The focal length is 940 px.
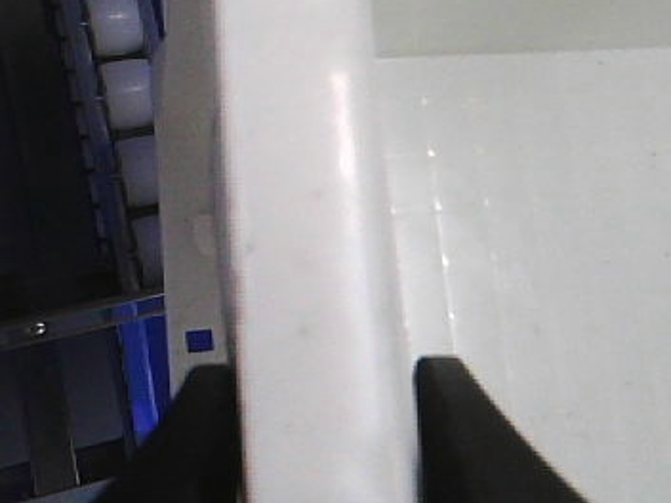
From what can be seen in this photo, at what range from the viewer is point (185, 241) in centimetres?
23.3

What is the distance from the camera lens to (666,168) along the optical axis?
334 mm

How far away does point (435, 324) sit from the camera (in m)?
0.31

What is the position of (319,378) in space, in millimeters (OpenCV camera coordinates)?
(-2, 13, 95)

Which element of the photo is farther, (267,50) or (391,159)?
(391,159)

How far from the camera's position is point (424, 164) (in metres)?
0.32

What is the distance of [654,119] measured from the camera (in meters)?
0.34

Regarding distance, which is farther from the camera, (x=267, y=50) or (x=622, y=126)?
(x=622, y=126)

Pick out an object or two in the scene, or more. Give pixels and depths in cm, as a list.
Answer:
- roller track [103, 23]: 42.3 cm

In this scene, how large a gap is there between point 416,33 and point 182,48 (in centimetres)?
13.1

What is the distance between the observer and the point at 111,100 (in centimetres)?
41.7

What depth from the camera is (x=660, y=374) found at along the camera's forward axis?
323mm

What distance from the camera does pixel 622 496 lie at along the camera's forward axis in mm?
316

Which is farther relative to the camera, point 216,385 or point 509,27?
point 509,27

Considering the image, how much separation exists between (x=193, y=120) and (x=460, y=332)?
0.14 m

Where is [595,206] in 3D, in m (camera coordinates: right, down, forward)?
(0.090, -0.016, 0.327)

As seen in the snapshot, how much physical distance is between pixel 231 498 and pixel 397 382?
24mm

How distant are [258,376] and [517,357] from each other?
232 millimetres
